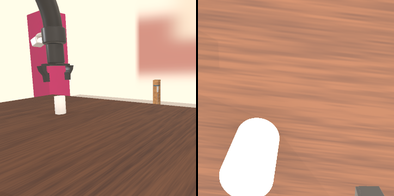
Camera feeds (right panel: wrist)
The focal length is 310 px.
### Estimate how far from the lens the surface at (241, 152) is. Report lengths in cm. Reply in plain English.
The surface at (241, 152) is at a depth of 18.7 cm.

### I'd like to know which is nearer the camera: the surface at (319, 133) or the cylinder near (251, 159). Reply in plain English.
Weighing the surface at (319, 133) against the cylinder near (251, 159) for camera distance, the nearer is the cylinder near (251, 159).

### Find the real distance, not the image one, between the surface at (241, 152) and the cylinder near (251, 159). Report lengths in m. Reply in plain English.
The distance from the surface at (241, 152) to the cylinder near (251, 159) is 0.007 m.

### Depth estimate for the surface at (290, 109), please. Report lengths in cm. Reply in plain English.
Looking through the camera, the surface at (290, 109) is about 23.0 cm away.

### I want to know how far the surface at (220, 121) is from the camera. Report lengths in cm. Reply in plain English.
The z-distance from the camera to the surface at (220, 121) is 23.5 cm.

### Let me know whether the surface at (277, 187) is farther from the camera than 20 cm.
yes

